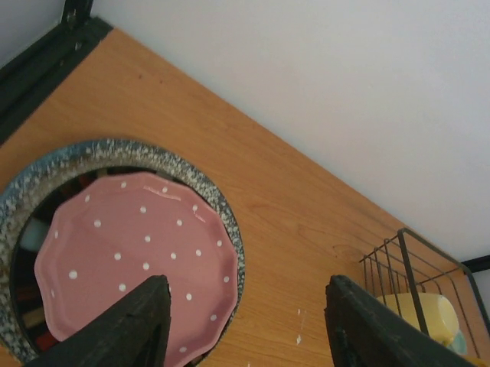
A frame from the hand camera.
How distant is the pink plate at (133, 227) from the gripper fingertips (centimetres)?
I estimate 24.4 cm.
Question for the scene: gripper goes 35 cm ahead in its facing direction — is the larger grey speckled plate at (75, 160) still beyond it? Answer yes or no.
no
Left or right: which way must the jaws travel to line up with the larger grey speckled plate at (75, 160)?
The larger grey speckled plate at (75, 160)? left.
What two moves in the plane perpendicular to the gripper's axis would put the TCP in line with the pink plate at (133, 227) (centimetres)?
Aligning the claw with the pink plate at (133, 227) in the gripper's frame takes 11.7 cm left and 9.9 cm down.
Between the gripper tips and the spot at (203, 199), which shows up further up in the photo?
The spot at (203, 199) is further up in the photo.
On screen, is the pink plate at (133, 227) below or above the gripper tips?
The pink plate at (133, 227) appears above the gripper tips in the image.
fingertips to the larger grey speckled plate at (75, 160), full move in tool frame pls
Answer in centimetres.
It's 19.0 cm left, 4.3 cm down and 23.8 cm forward in the gripper's frame.
